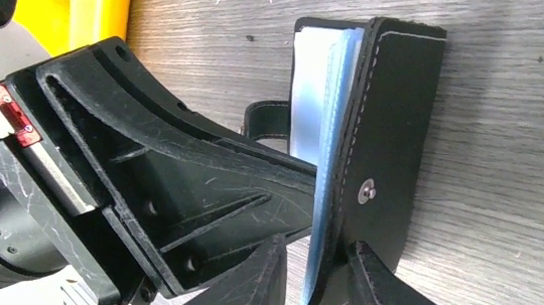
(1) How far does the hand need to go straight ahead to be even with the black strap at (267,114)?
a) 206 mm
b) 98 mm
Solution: b
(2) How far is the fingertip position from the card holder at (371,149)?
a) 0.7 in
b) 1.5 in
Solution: b
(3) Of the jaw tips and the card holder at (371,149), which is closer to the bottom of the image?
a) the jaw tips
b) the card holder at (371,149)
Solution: a
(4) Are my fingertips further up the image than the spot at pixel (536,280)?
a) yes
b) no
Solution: a
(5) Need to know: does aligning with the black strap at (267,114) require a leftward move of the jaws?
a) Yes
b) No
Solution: a
